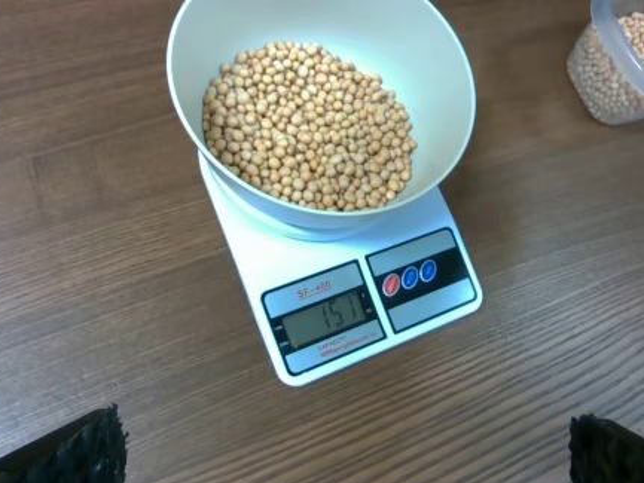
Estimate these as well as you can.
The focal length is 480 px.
### Tell me how far the end effector's fingertips are from the white bowl near (393,36).
[1] 67.3 cm [2] 28.7 cm [3] 43.9 cm
2

### At what distance from the camera does the scale near (353,292) appear?
[1] 15.9 cm [2] 31.6 cm [3] 62.6 cm
2

### How far left/right must the TCP travel to sit in line with the scale near (353,292)?
left: 0.5 cm

